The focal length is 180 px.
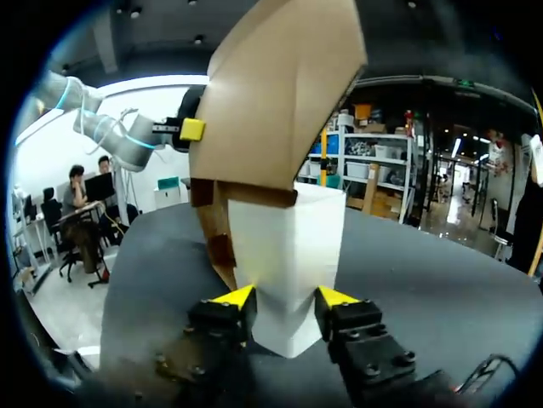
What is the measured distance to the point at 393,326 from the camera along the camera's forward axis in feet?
0.41

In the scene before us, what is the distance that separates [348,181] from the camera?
2896 mm

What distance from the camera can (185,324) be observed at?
5.65 inches

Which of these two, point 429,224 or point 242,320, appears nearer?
point 242,320

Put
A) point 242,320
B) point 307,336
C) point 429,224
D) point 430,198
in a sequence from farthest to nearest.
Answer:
1. point 429,224
2. point 430,198
3. point 307,336
4. point 242,320

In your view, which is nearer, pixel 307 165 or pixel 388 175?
pixel 388 175

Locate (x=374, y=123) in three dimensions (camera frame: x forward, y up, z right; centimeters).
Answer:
(212.8, 123.3, 147.9)

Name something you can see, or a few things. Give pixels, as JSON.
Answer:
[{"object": "brown panel", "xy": [271, 101]}]

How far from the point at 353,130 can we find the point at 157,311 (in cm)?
309.0

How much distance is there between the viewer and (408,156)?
1.77 m

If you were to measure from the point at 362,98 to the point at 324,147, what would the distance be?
2.71 m

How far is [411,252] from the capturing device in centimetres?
27.6

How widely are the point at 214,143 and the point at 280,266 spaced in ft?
0.39

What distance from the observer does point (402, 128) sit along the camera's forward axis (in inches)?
68.98

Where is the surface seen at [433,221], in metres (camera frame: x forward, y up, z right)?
(2.509, -0.290, 3.295)

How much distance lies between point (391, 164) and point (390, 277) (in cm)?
257.3

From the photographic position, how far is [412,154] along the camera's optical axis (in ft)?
6.21

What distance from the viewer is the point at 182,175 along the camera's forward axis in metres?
2.65
